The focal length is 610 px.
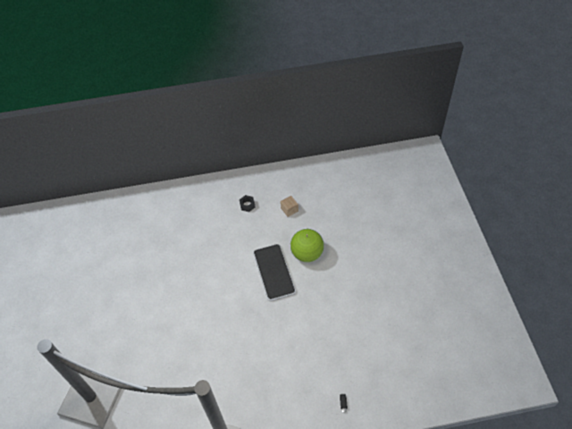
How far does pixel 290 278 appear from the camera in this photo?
1469 millimetres

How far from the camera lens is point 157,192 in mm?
1649

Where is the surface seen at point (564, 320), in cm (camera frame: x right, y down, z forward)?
(103.1, 39.2, 224.8)

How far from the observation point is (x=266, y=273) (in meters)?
1.48

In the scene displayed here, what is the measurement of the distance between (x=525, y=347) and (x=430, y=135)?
65.1cm

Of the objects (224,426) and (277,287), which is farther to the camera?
(277,287)

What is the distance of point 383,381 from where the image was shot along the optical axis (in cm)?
132.2

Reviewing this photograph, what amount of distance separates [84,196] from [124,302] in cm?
36.3

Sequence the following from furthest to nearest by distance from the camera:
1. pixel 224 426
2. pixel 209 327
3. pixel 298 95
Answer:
pixel 298 95 > pixel 209 327 > pixel 224 426

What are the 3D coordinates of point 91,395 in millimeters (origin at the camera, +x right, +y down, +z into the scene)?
(-413, 384, 1288)

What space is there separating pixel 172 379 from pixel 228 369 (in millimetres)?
124

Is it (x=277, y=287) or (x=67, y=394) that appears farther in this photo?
(x=277, y=287)

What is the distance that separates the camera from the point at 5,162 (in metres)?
1.51

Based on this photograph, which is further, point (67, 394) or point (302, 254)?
point (302, 254)

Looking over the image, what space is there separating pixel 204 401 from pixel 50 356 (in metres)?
0.30

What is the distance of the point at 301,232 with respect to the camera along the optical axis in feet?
4.81

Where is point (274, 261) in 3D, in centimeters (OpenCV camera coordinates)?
(-2.8, 11.6, 149.9)

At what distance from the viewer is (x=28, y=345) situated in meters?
1.40

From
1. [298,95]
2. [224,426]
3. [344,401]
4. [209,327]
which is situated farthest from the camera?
[298,95]

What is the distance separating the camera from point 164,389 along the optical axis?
1094 mm

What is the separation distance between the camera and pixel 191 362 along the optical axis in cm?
136.4

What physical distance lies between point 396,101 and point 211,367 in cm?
81.7

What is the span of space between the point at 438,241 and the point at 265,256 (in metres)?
0.43
